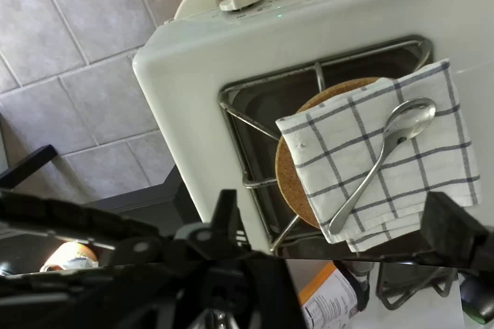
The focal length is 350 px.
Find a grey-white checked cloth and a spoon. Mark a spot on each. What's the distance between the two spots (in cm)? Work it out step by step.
Grey-white checked cloth: at (331, 133), depth ≈ 31.4 cm
Spoon: at (413, 113), depth ≈ 28.7 cm
Difference in the image plane ≈ 6.4 cm
Depth difference = 31.4 - 28.7 = 2.7 cm
Total distance = √(difference in the image plane² + depth difference²) = √(6.4² + 2.7²) = 6.9 cm
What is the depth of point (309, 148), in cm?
32.4
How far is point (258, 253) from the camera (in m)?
0.10
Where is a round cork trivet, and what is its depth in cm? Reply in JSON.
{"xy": [288, 180], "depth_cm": 36.4}
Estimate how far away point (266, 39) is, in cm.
33.7
